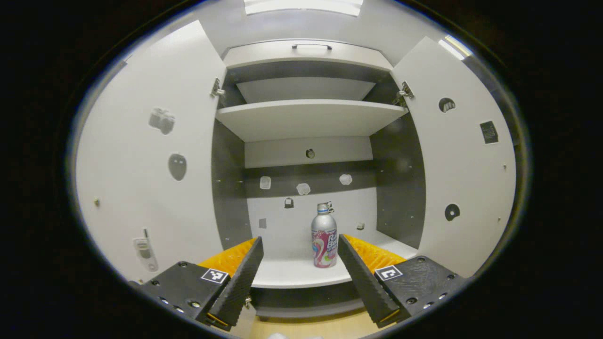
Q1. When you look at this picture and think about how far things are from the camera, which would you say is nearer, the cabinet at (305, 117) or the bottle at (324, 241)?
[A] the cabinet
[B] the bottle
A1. [B]

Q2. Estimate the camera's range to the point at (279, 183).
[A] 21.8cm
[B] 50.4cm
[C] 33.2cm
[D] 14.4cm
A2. [B]

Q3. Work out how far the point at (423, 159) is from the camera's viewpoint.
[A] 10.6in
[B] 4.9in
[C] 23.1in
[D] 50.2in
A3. [A]

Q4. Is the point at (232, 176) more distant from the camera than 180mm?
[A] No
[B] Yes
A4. [B]

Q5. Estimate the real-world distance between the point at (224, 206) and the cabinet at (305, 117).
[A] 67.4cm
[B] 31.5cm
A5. [B]

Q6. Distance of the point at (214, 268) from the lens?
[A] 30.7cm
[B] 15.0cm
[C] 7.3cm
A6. [C]

